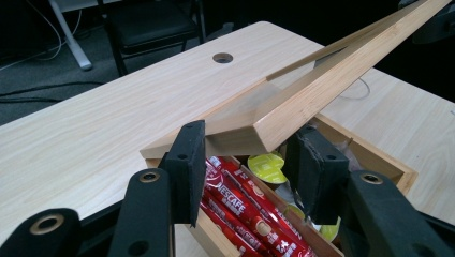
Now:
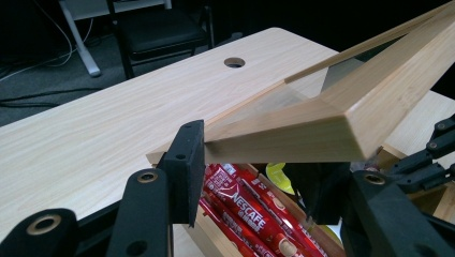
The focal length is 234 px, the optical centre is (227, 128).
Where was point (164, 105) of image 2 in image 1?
[156, 101]
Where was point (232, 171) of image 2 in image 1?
[217, 164]
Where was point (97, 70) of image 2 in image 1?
[88, 63]
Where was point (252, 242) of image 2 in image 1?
[234, 224]
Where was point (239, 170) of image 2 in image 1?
[224, 162]
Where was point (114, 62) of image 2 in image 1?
[105, 55]
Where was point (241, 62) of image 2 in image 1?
[230, 58]
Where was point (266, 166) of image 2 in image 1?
[248, 158]
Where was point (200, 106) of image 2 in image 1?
[190, 102]
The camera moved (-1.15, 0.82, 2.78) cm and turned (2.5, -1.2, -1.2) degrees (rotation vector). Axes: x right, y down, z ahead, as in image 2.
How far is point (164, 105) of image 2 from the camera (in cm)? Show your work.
Same point in image 1: (156, 101)
Lens distortion: small
With the camera's turn undone = (156, 101) rotated by (-2.5, 1.2, 1.2) degrees = (162, 110)
Parallax in y = 110 - 105 = 5 px, too small to triangulate
Estimated depth ≈ 42.8 cm
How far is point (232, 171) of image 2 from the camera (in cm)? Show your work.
Same point in image 1: (217, 164)
Lens distortion: small
With the camera's turn undone = (217, 164) rotated by (-2.5, 1.2, 1.2) degrees = (221, 174)
Parallax in x = 221 - 232 = -11 px
Pixels from centre = 221 - 227 = -6 px
Depth = (focal length × move right - pixels from centre × move ahead) / parallax = (234 × (-1.15) - (-6) × 2.78) / (-11) = (-269.1 - (-16.68)) / (-11) = -252.42 / (-11) = 22.9 cm
